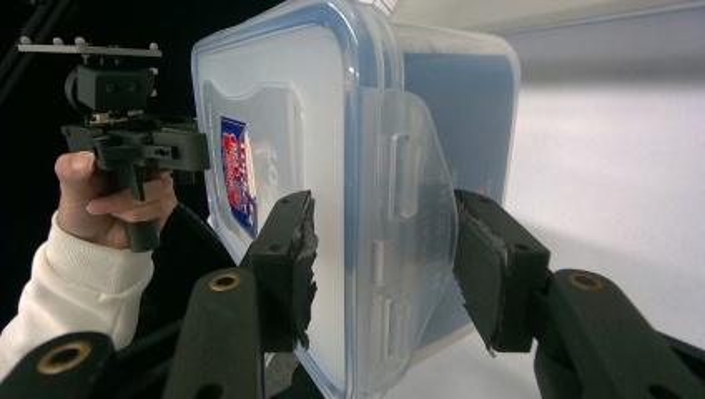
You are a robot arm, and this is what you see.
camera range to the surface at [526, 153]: 0.22 meters
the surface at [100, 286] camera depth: 0.32 meters
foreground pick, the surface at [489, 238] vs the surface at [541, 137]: The surface at [489, 238]
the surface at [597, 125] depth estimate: 0.19 meters
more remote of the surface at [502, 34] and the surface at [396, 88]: The surface at [502, 34]
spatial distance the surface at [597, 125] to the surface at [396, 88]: 0.17 meters
